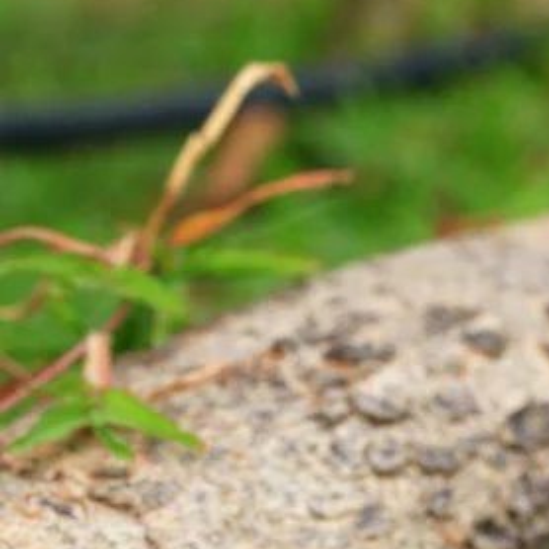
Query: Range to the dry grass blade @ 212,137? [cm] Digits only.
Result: 42.4
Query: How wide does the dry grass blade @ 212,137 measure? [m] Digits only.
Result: 0.005
